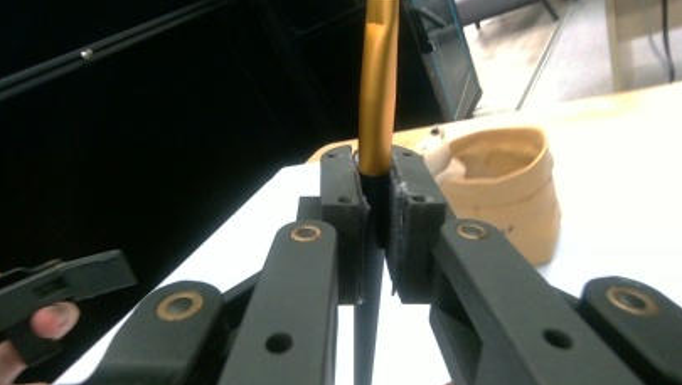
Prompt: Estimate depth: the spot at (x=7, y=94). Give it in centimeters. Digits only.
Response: 85.5

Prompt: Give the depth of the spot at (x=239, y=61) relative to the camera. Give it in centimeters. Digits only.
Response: 133.8

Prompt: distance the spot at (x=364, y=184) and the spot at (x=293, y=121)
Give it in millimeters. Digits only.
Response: 1450

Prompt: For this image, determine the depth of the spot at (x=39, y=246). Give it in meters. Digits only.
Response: 0.914

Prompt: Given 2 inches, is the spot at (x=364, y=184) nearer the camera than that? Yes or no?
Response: No

